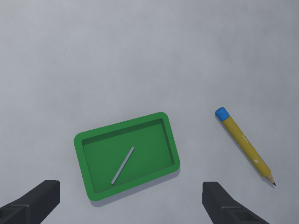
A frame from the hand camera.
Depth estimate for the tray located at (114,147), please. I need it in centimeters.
The camera is 24 centimeters from the tray located at (114,147).
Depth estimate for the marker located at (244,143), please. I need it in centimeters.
The camera is 29 centimeters from the marker located at (244,143).
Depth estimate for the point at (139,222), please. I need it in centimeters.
The camera is 24 centimeters from the point at (139,222).
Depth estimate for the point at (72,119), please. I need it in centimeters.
The camera is 23 centimeters from the point at (72,119).
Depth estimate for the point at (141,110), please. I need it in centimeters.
The camera is 26 centimeters from the point at (141,110).
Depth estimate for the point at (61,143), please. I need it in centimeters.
The camera is 22 centimeters from the point at (61,143).
